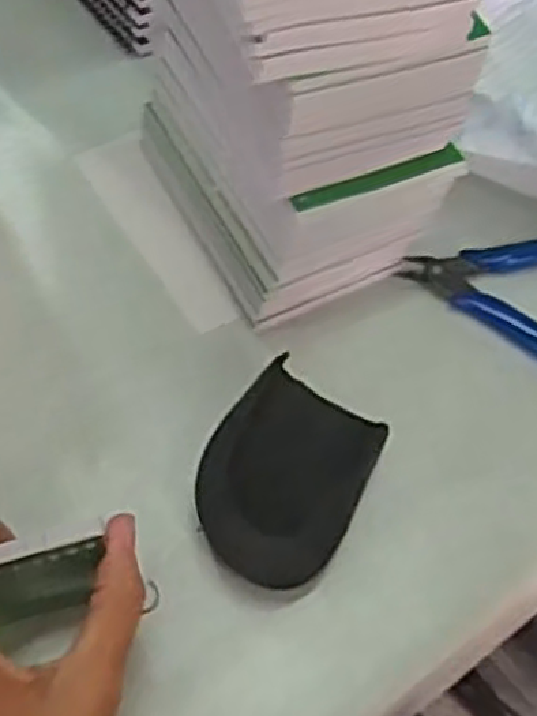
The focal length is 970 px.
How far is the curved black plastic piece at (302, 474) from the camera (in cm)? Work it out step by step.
Edges: (342, 407), (227, 571)
True span ≈ 8.6 cm
Span in the image = √((342 - 227)² + (571 - 407)²) = 200 px
Depth = focal length × true span / span in the image = 970 × 8.6 / 200 = 41.7 cm
